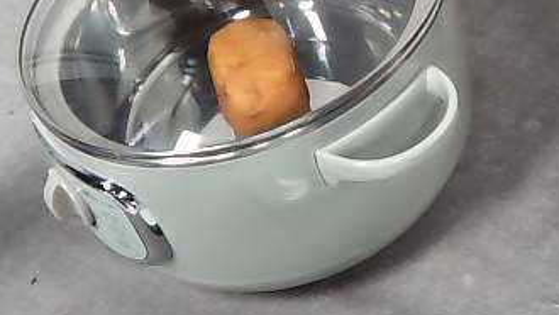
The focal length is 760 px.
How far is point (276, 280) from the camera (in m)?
0.416
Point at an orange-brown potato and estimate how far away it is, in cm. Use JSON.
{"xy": [256, 73], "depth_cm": 42.8}
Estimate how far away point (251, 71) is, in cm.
42.9
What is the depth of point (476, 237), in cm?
43.9
